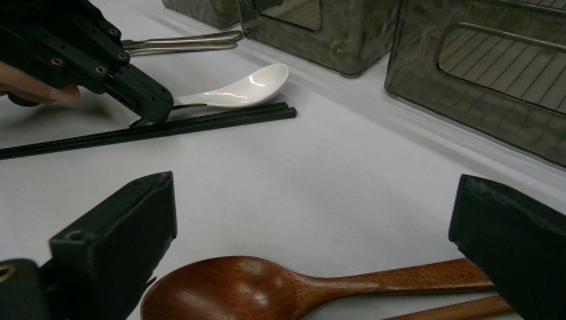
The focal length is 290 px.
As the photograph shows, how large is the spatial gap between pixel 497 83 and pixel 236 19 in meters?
0.266

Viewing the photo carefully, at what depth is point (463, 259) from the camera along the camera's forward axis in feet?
0.424

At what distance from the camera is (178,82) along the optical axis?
0.271 meters

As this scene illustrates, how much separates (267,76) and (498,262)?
190 millimetres

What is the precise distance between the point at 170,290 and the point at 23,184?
0.161 meters

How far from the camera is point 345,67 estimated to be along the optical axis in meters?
0.238

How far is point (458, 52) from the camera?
0.808 feet

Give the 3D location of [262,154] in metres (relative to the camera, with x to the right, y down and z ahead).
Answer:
(-0.014, -0.004, 0.196)

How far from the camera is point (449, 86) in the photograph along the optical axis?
18.0cm

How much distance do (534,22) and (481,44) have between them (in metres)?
0.133

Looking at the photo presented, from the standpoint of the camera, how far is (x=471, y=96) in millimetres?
174

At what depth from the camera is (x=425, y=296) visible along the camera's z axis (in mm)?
127

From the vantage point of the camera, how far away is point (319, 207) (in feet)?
0.537

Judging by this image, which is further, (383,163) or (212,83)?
(212,83)

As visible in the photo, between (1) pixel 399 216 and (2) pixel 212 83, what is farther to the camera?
(2) pixel 212 83

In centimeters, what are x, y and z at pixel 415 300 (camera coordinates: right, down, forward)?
(5.8, 6.2, 12.6)

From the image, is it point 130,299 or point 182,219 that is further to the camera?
point 182,219

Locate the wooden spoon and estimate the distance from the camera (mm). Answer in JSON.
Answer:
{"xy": [267, 291], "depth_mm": 126}
